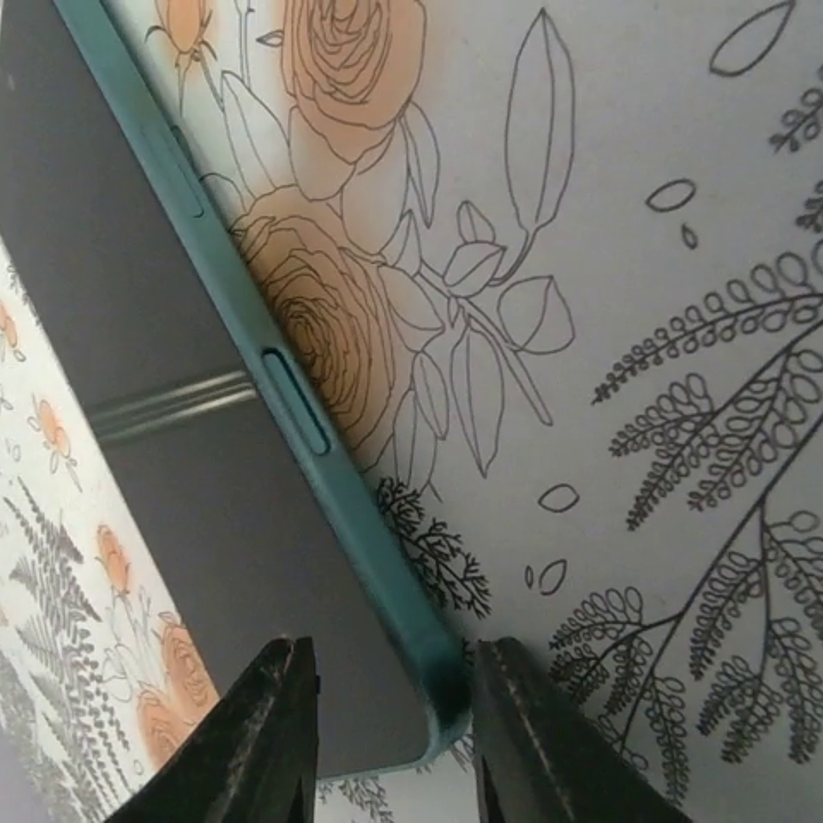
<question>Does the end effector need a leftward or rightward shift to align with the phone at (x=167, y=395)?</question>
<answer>left</answer>
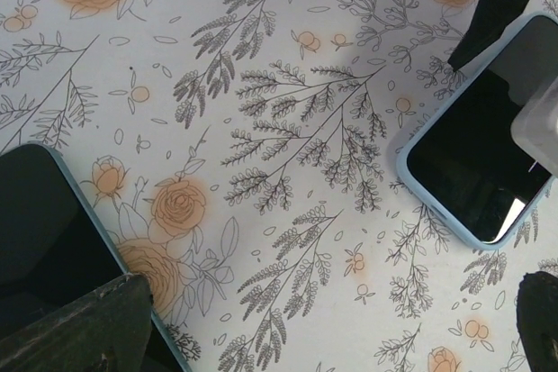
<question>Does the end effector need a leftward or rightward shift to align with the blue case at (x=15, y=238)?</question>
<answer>left</answer>
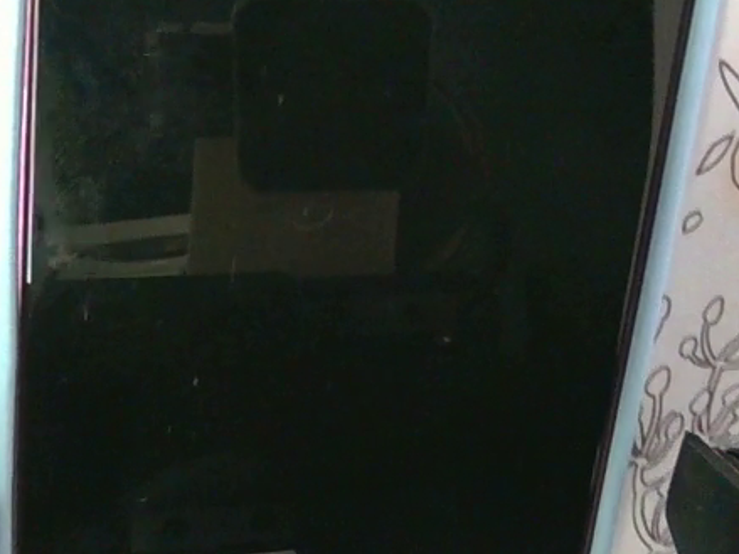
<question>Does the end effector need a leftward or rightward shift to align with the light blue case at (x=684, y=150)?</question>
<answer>right</answer>
